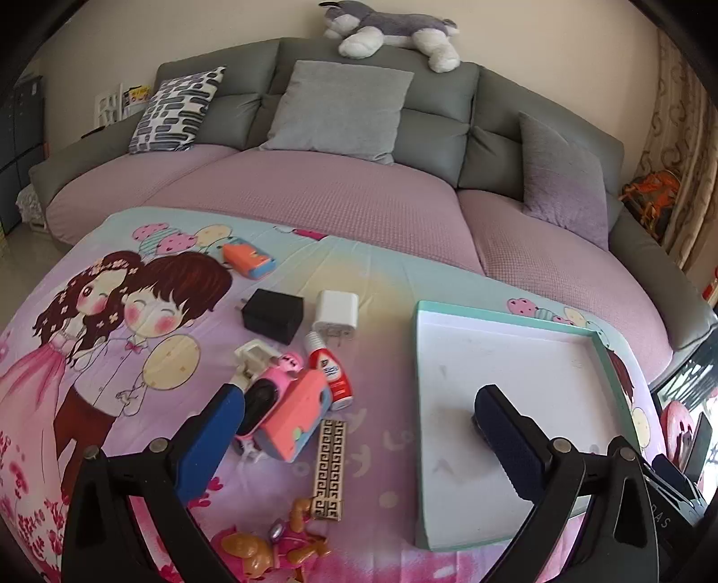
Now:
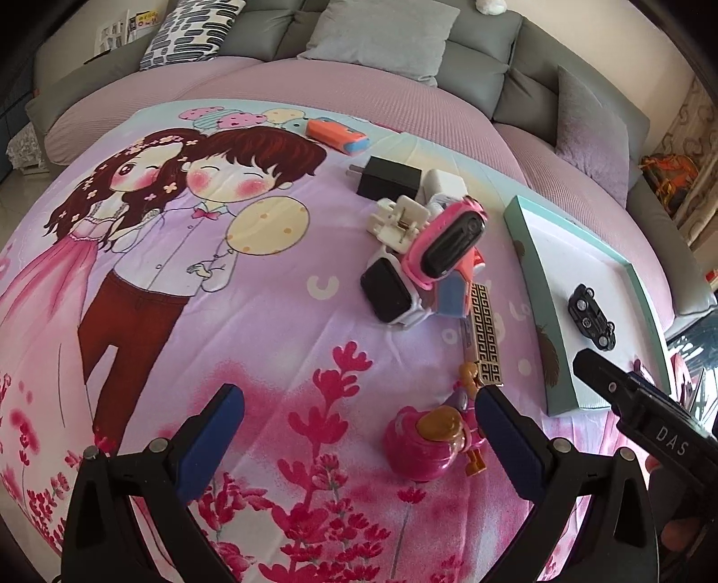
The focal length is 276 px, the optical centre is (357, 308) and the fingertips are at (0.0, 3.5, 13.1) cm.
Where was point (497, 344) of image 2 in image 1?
[346, 480]
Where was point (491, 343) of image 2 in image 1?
[333, 481]
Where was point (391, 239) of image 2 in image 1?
[238, 388]
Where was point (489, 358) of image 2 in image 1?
[328, 495]
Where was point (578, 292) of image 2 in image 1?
[479, 399]
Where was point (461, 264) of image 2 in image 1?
[264, 424]
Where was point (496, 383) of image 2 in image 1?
[332, 518]
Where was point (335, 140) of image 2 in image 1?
[241, 267]
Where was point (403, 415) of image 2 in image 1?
[225, 529]
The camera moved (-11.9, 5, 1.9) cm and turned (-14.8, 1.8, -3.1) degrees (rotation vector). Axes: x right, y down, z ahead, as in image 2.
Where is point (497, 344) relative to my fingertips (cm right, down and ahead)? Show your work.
In image 1: (346, 480)
Lens distortion: too large to triangulate
Estimated depth ≈ 17.3 cm
Right of the camera ≈ 9.7 cm
Down from the camera ≈ 2.5 cm
Offset = (right, down, depth) - fingertips = (9.7, 2.5, 17.3) - (0.0, 3.5, 13.1) = (9.7, -1.0, 4.2) cm
Would closing now pinch that exact spot? no
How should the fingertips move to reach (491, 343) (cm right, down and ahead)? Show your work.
In image 1: (333, 481)
Lens distortion: too large to triangulate
Estimated depth ≈ 17.2 cm
Right of the camera ≈ 9.1 cm
Down from the camera ≈ 2.4 cm
Offset = (right, down, depth) - fingertips = (9.1, 2.4, 17.2) - (0.0, 3.5, 13.1) = (9.1, -1.1, 4.1) cm
Would closing now pinch that exact spot? no
